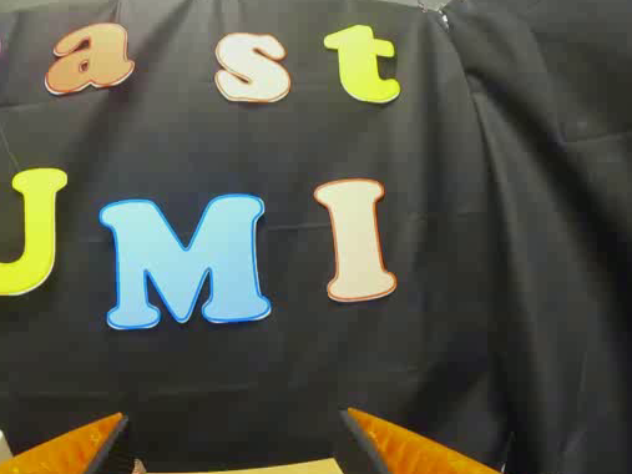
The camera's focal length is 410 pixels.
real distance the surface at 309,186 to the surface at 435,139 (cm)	41.1
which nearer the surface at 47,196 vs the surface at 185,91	surface at 47,196
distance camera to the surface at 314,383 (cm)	86.7
